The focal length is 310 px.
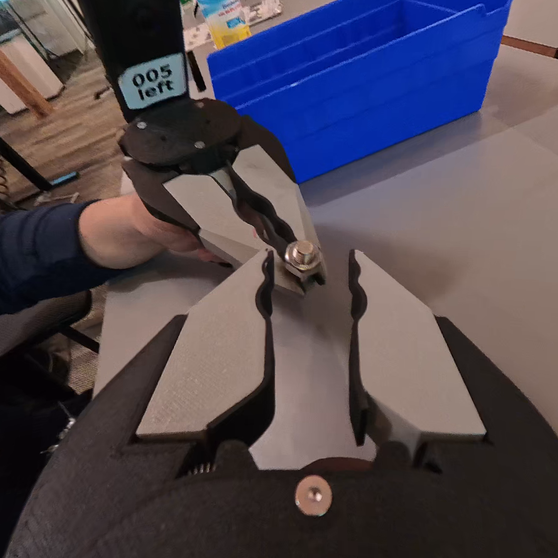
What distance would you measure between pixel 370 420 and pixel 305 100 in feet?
0.939

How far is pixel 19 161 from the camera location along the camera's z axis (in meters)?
2.607

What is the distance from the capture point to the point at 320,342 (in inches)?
8.88

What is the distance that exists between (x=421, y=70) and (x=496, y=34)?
0.241 feet

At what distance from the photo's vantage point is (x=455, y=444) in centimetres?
5.7

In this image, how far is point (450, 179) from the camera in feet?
0.920

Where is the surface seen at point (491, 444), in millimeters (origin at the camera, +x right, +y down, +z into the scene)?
(42, 33, 56)

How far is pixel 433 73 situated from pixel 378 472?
0.355 meters

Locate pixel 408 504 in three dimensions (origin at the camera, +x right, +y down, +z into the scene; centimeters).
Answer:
(2.1, 3.5, 4.6)

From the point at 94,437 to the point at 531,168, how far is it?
348 mm

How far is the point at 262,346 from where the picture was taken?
0.275 ft

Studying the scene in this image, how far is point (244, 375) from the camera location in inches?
2.98

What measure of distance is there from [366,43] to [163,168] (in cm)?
39.9

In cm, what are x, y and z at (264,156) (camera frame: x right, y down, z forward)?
(-0.7, -7.7, 19.8)

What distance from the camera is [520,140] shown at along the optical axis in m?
0.279

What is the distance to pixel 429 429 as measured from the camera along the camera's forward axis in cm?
6.0

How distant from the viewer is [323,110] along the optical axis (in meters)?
0.292

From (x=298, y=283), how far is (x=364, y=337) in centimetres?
7.9
